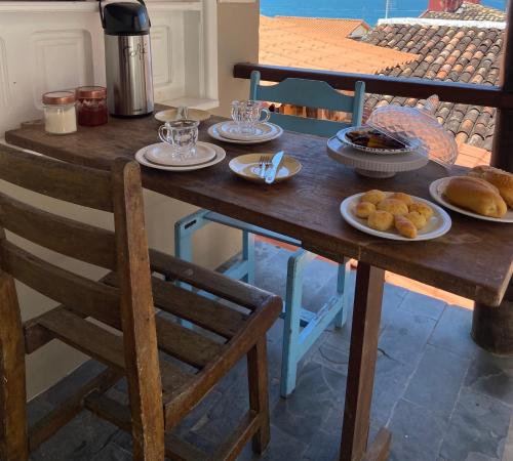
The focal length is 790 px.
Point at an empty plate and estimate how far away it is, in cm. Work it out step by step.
Position in the image: (181, 168)
Edge pixels: (137, 161), (224, 158)
Size in the image = √((224 - 137)² + (161 - 158)²) = 87 px
True size ≈ 23.2 cm
Depth = focal length · true size / size in the image = 790 · 23.2 / 87 = 210.7 cm
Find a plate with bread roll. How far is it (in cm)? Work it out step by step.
Position in the image: (395, 215)
Edge pixels: (341, 207), (450, 224)
Size in the image = √((450 - 341)² + (224 - 207)²) = 110 px
True size ≈ 24.7 cm
Depth = focal length · true size / size in the image = 790 · 24.7 / 110 = 177.4 cm
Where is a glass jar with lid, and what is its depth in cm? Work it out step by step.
Position in the image: (60, 113)
Edge pixels: (57, 91), (62, 133)
Size in the image = √((62 - 57)² + (133 - 91)²) = 42 px
True size ≈ 12.2 cm
Depth = focal length · true size / size in the image = 790 · 12.2 / 42 = 229.5 cm
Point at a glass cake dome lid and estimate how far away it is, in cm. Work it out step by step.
Position in the image: (418, 129)
Edge pixels: (375, 109), (457, 150)
Size in the image = √((457 - 375)² + (150 - 109)²) = 92 px
True size ≈ 24.5 cm
Depth = focal length · true size / size in the image = 790 · 24.5 / 92 = 210.4 cm
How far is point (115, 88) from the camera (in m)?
2.471
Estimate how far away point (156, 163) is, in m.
2.045
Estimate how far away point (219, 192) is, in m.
1.924
